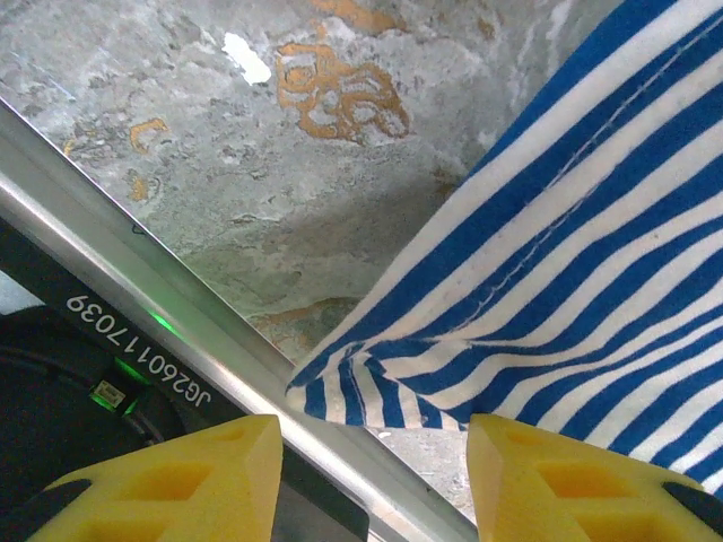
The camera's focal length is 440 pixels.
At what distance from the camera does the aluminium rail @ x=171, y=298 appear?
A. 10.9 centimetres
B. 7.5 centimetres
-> A
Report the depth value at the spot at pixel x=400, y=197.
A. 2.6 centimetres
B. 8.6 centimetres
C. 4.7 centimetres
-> B
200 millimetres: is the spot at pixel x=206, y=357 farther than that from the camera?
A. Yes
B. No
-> B
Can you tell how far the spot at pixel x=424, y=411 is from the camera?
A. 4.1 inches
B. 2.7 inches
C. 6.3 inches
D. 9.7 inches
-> A
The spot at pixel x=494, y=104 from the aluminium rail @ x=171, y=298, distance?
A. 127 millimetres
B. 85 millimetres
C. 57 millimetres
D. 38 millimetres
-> B
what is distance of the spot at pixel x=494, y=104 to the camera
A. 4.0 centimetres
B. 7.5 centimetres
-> B
